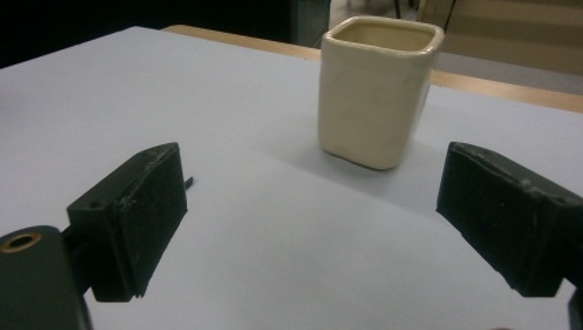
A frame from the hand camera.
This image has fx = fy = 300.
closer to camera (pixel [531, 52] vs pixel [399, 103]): pixel [399, 103]
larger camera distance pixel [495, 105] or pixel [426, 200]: pixel [495, 105]
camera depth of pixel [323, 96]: 25.1 centimetres
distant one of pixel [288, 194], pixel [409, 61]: pixel [288, 194]
